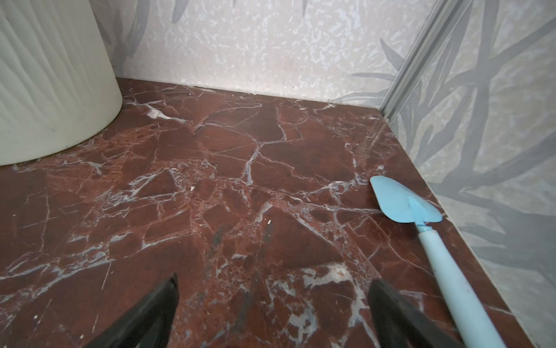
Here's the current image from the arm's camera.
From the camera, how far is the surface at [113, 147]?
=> 26.6 cm
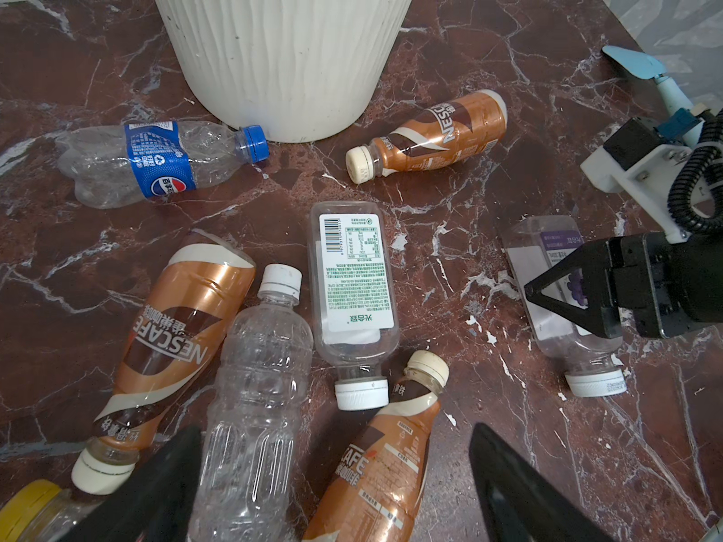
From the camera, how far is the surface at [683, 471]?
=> 31.6 cm
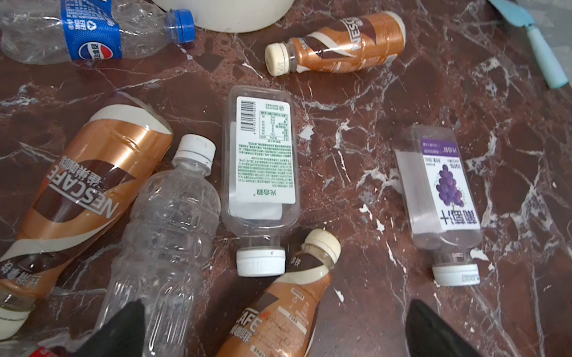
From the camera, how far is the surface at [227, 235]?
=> 27.6 cm
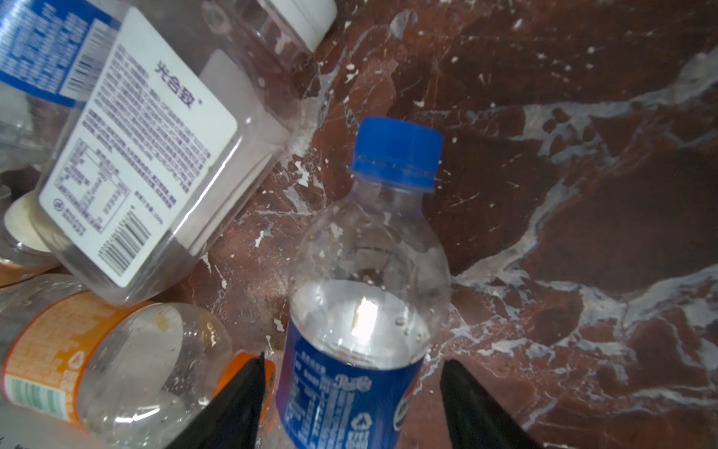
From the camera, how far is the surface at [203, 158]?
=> 9.4 cm
